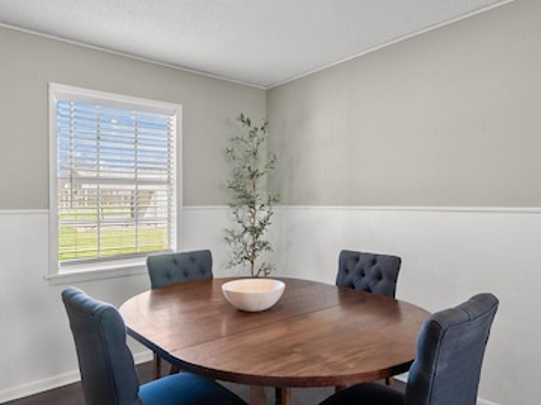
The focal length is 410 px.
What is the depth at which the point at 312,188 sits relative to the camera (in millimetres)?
3926

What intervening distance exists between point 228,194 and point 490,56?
2.58m

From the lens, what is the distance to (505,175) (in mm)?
2497

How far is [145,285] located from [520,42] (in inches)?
131

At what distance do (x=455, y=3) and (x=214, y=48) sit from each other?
71.5 inches

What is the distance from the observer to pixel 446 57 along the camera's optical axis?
2.82 meters

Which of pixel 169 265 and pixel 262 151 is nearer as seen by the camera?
pixel 169 265

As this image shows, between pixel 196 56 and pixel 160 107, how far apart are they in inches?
22.0

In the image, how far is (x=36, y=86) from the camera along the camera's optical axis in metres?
3.08

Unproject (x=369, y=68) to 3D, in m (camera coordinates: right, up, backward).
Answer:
(0.84, 1.11, -3.36)

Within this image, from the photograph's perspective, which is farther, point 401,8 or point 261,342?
point 401,8

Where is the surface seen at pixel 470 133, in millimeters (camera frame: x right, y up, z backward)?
(1359, 466, -2680)

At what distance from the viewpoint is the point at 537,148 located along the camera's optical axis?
7.74ft

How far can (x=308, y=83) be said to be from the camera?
3.98m

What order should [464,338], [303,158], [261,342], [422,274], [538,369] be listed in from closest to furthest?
[464,338]
[261,342]
[538,369]
[422,274]
[303,158]

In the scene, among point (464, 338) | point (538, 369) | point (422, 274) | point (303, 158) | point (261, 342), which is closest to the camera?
point (464, 338)

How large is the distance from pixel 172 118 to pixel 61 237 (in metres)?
1.40

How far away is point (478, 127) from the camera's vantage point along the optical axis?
104 inches

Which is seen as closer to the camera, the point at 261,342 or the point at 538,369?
the point at 261,342

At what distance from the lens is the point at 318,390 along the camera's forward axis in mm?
2860

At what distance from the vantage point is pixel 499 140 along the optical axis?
2529mm

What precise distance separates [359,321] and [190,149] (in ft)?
8.36

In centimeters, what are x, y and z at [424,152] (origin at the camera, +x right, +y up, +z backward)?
(115, 37, -296)
